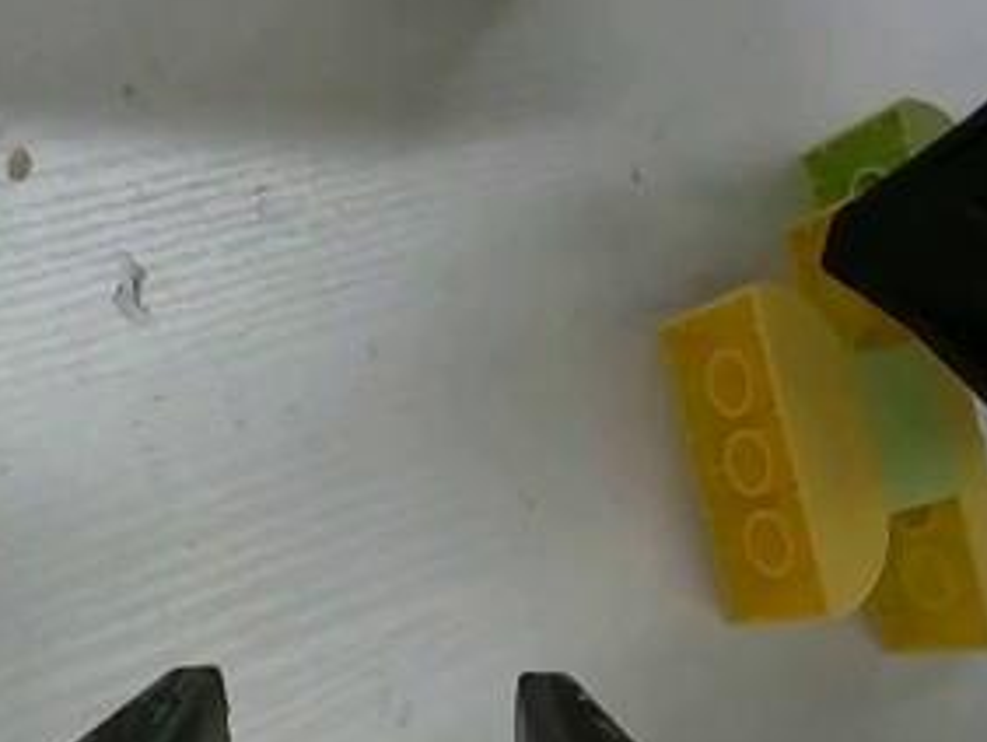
Prompt: Would you mind estimating how wide the yellow brick at <778, 442> is?
(A) 6.4 centimetres
(B) 11.5 centimetres
(C) 3.5 centimetres
Response: C

Prompt: Let me know the length of the yellow brick at <778, 442>.
(A) 3.3 centimetres
(B) 1.8 centimetres
(C) 6.1 centimetres
Response: C

